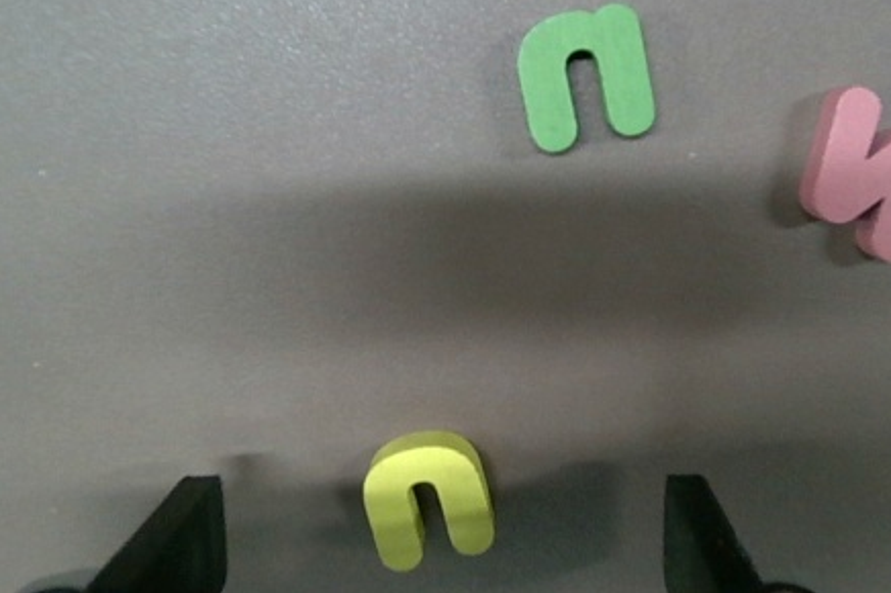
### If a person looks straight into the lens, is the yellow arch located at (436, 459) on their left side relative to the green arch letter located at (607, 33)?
No

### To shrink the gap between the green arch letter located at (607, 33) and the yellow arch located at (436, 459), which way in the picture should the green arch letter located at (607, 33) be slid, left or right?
Left

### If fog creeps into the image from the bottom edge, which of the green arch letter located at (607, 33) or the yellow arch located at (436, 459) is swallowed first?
The yellow arch

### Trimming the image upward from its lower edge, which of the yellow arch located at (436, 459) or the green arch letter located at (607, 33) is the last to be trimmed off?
The green arch letter

